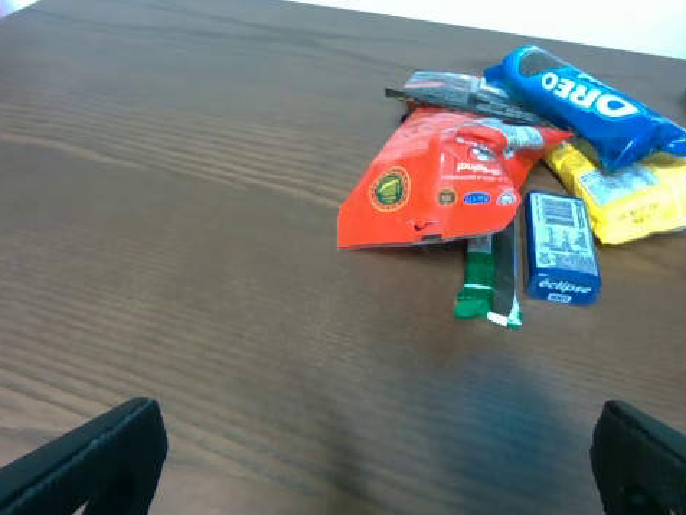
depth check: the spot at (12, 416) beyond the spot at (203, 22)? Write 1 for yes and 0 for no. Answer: 0
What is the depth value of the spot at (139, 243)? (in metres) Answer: Roughly 0.306 m.
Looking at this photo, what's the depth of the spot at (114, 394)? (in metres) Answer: Roughly 0.236 m.
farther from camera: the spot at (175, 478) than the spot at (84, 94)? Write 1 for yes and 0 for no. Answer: 0
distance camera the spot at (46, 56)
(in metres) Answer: Roughly 0.481 m.
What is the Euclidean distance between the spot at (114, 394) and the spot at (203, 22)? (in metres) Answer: Roughly 0.454 m.
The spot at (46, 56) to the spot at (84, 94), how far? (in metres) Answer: Roughly 0.096 m.
